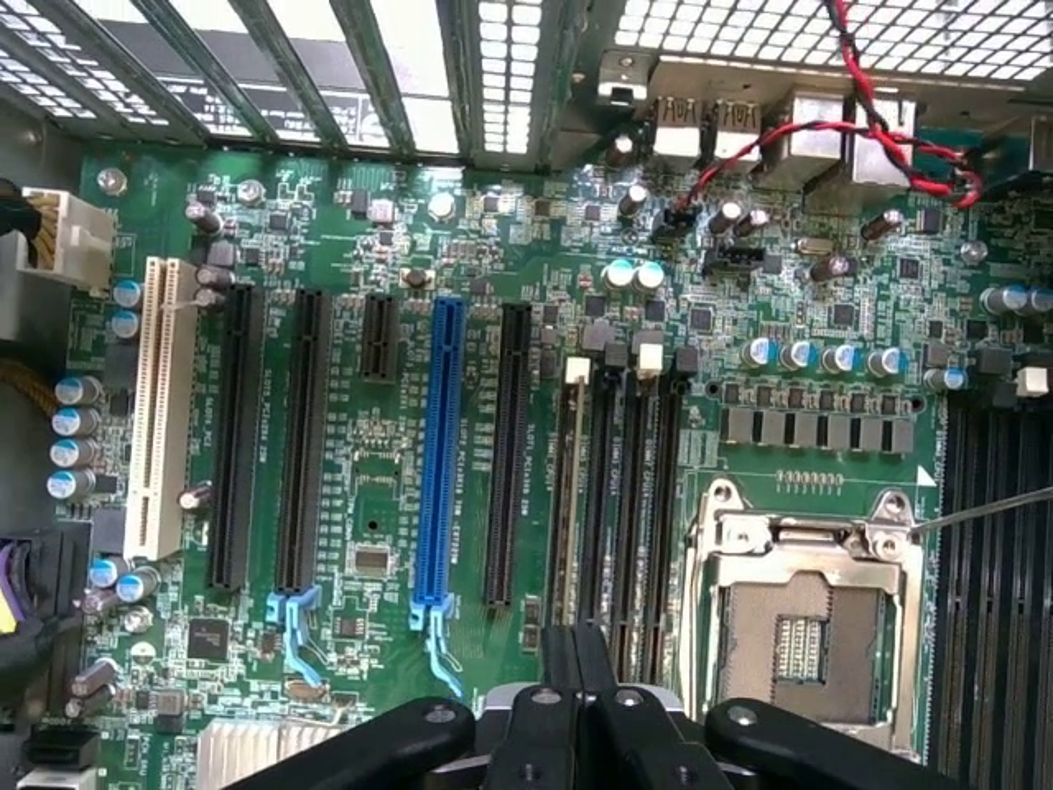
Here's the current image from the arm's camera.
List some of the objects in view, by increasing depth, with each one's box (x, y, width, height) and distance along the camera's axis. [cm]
1. white power connector: [16, 188, 99, 102]; 18.1 cm
2. silver heatsink: [196, 719, 146, 71]; 19.1 cm
3. green motherboard: [81, 146, 972, 644]; 20.6 cm

